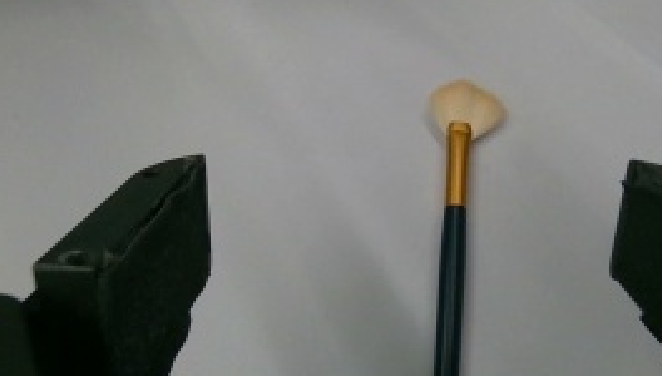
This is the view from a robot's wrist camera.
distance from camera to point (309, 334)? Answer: 16.7 centimeters
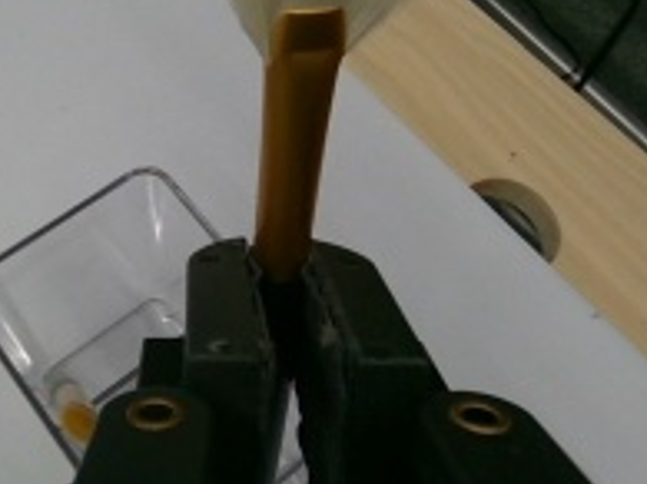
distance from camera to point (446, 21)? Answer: 39.0 centimeters
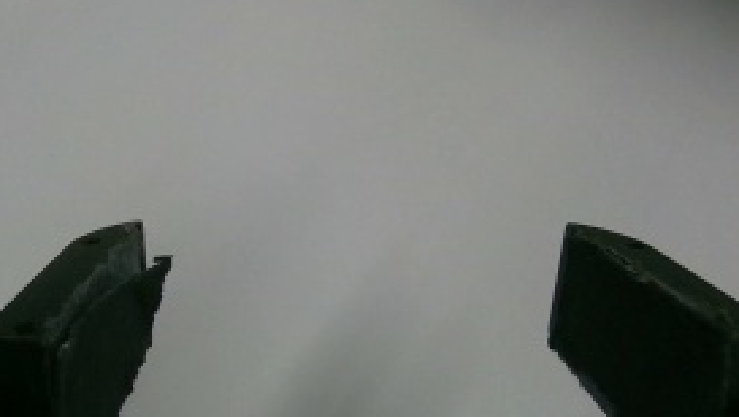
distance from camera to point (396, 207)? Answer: 22.5 centimeters
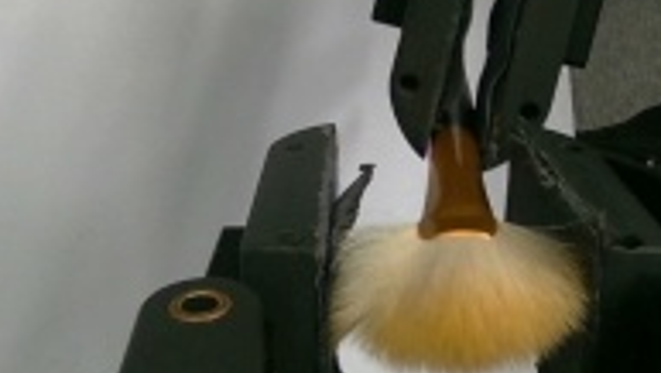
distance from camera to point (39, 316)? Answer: 19.9 centimeters
